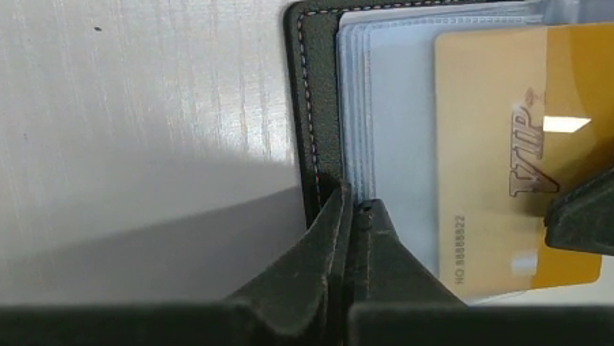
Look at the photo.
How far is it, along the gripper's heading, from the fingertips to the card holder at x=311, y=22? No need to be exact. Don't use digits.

Three centimetres

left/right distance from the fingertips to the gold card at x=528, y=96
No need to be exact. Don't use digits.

Five centimetres to the right

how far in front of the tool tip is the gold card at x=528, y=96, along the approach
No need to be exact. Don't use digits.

Two centimetres

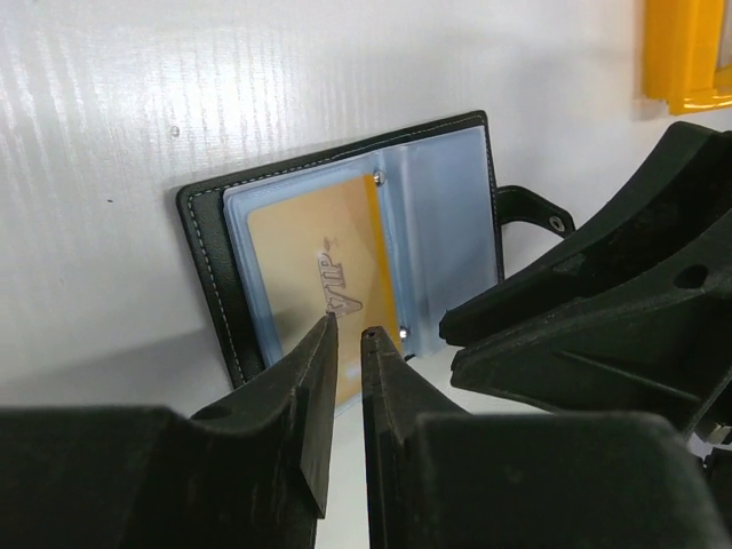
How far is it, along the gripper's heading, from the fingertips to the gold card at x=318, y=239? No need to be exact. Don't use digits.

Three centimetres

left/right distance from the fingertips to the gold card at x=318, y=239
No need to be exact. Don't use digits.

One centimetre to the left

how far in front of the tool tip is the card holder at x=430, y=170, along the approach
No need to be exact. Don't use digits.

Eight centimetres

